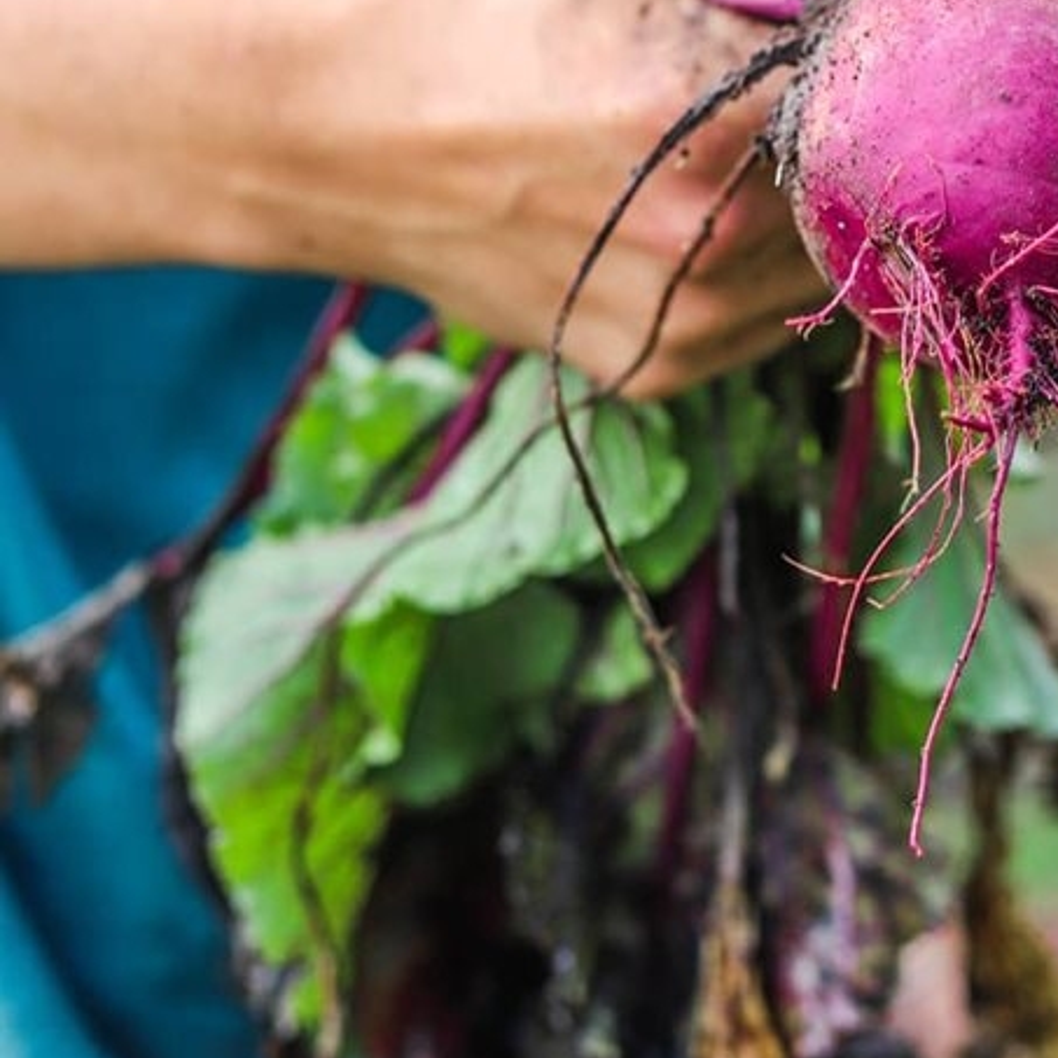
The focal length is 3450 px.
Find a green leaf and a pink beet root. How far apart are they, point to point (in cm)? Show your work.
Green leaf: at (297, 816), depth ~ 67.9 cm
Pink beet root: at (998, 195), depth ~ 54.7 cm
Gap in the image plane ~ 18.3 cm
Depth gap = 67.9 - 54.7 = 13.2 cm
Total distance = sqrt(gap in the image plane**2 + depth gap**2) = sqrt(18.3**2 + 13.2**2) = 22.6 cm
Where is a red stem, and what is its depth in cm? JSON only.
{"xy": [841, 531], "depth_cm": 66.7}
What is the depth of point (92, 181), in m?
0.64
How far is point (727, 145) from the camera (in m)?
0.59
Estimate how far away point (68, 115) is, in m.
0.64
